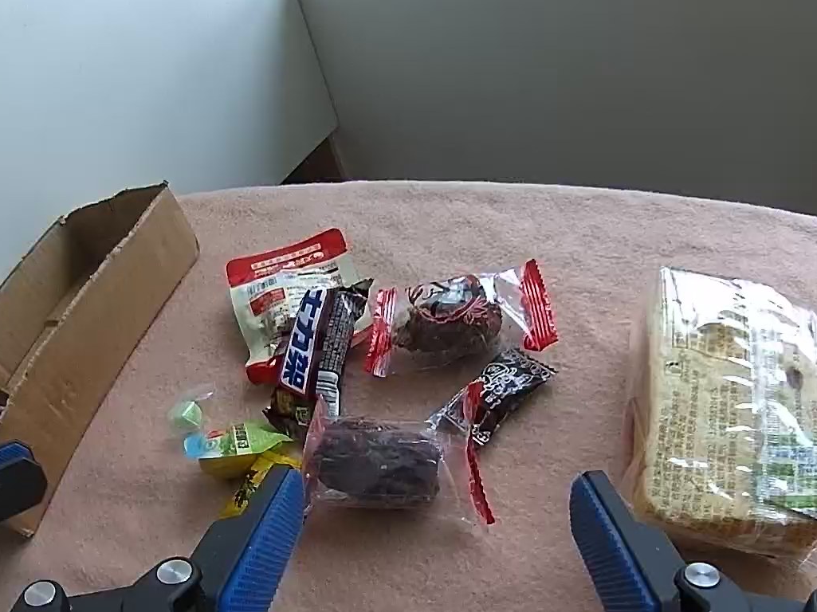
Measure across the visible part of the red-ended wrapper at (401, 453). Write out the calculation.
Real size ≈ 3.3 cm
Edge pixels: (397, 509), (404, 420)
Apparent size = √((404 - 397)² + (509 - 420)²) = 89 px
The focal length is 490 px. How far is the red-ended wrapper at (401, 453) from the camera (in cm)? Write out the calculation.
Depth = focal length · real size / apparent size = 490 · 3.3 / 89 = 18.2 cm
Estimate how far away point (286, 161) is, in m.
0.688
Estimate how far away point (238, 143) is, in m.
0.587
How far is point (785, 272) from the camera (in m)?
0.218
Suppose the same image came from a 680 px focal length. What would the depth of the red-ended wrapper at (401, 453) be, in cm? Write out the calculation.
Depth = focal length · real size / apparent size = 680 · 3.3 / 89 = 25.2 cm
